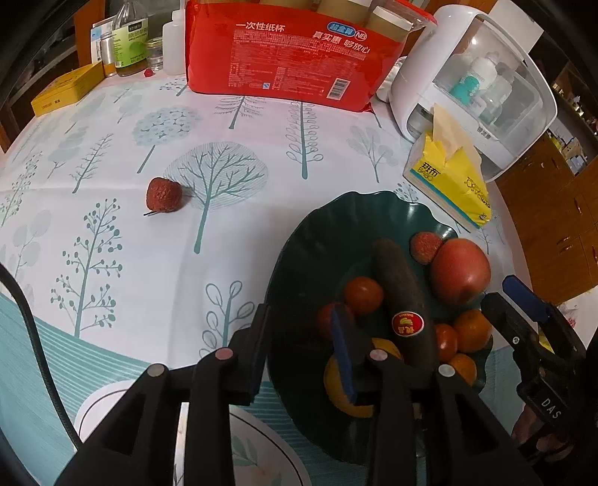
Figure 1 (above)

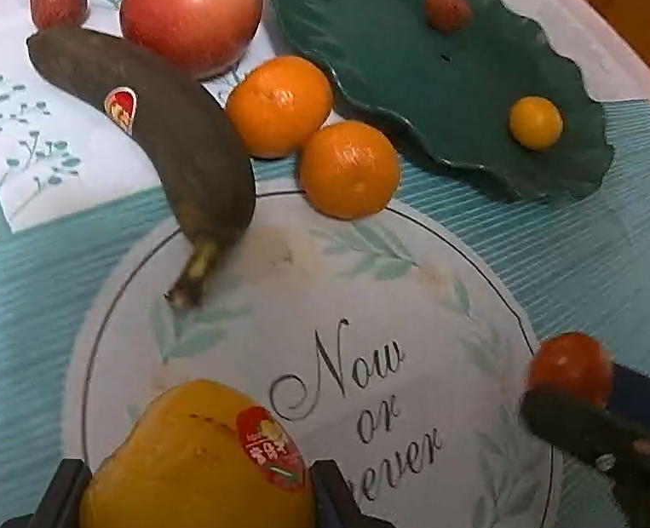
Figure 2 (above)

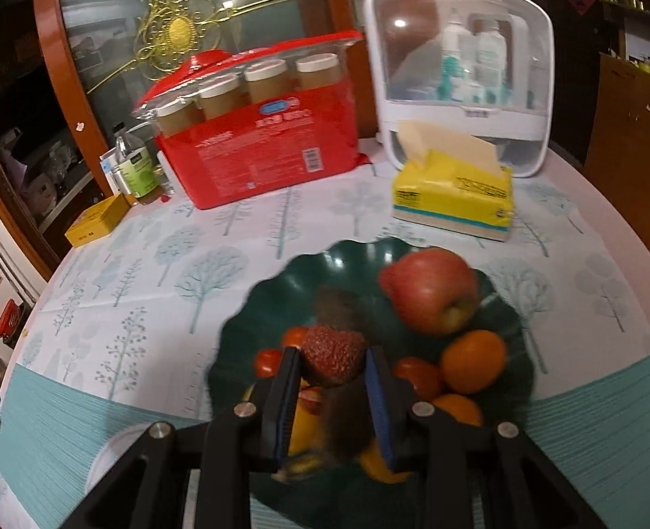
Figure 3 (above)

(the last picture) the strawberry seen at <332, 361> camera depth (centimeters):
11.3
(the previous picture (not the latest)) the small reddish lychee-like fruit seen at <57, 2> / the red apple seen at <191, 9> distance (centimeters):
8.1
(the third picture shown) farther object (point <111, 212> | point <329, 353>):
point <111, 212>
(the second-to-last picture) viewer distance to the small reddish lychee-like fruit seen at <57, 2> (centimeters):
21.7
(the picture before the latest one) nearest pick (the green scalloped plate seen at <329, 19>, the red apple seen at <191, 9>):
red apple
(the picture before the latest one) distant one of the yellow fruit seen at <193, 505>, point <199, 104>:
point <199, 104>
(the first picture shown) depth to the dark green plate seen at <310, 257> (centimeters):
17.0
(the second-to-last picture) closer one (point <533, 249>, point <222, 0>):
point <222, 0>
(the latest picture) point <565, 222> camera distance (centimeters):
27.1
